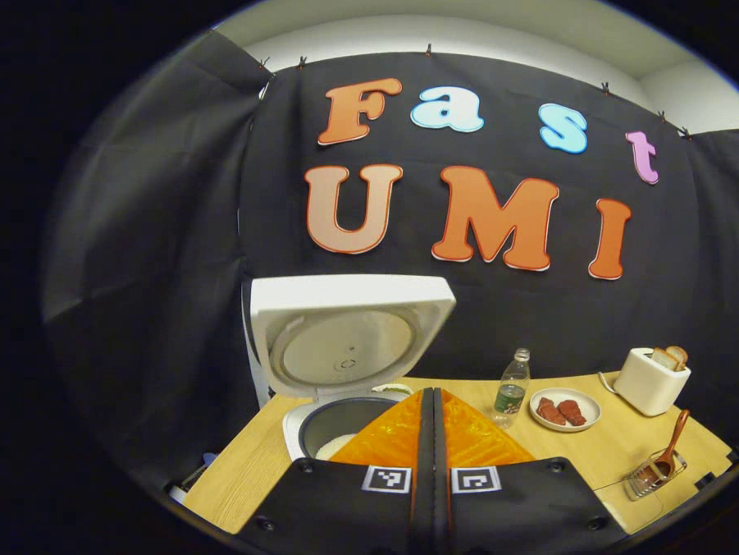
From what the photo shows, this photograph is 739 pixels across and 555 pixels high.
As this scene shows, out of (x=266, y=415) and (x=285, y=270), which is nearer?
(x=266, y=415)

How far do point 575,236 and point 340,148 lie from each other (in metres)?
0.819

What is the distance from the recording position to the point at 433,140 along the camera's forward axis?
694 millimetres

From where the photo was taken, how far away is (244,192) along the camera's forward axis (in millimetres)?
875

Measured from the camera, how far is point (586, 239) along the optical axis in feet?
1.964

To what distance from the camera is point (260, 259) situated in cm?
91.3

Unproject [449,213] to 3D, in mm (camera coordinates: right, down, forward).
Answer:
(225, -214, 710)

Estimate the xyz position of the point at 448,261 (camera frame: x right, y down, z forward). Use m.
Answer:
(0.226, -0.054, 0.734)

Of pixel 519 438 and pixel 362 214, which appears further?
pixel 362 214

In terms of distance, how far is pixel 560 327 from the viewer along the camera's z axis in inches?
25.85

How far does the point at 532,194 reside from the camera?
63.1 cm

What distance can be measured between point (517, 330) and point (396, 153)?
735 mm

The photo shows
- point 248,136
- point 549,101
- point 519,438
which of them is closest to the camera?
point 519,438

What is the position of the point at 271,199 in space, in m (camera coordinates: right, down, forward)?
(-0.365, -0.312, 0.871)

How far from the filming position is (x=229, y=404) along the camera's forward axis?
0.805 metres

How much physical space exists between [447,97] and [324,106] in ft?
1.446

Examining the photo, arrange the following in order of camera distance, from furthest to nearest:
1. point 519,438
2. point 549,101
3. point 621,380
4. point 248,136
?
point 248,136 → point 549,101 → point 621,380 → point 519,438

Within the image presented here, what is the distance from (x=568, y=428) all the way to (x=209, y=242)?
1159 millimetres

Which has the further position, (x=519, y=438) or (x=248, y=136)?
(x=248, y=136)

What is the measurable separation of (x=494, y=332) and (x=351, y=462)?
30.07 inches

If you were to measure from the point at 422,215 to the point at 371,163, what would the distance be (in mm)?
254

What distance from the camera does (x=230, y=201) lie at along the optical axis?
0.835 m

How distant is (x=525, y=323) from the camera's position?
0.689 meters
